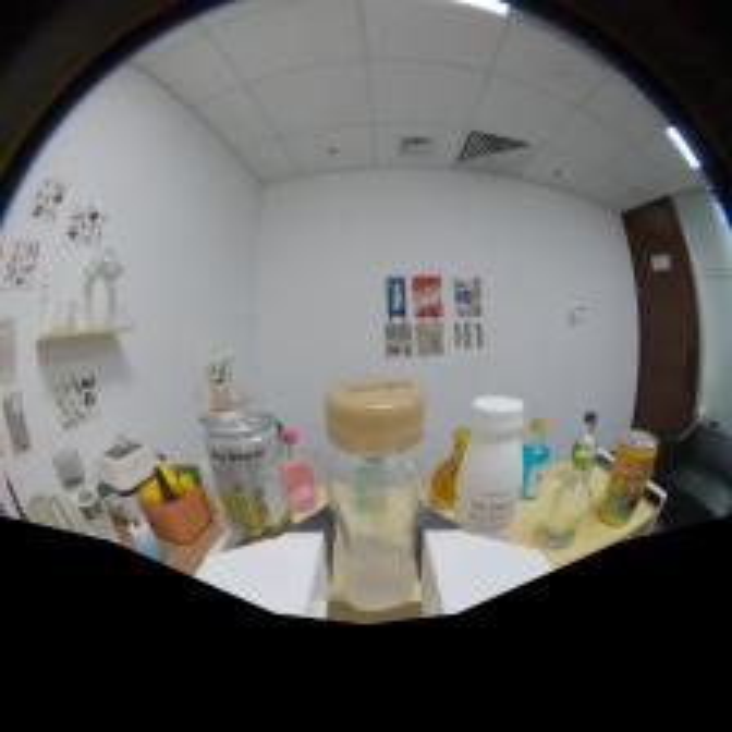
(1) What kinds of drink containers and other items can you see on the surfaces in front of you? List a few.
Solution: bottles, cans, an orange-brown basket
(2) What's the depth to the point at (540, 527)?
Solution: ~0.7 ft.
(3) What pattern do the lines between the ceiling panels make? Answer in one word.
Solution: grid
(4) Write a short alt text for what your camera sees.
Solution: A fisheye view of a white-walled room with assorted bottles and cans on tabletops and small posters on the walls.
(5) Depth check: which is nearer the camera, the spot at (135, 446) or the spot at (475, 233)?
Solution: The spot at (135, 446).
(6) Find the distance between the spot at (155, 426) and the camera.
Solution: ~3.0 ft.
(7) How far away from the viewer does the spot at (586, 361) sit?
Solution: ~6.2 ft.
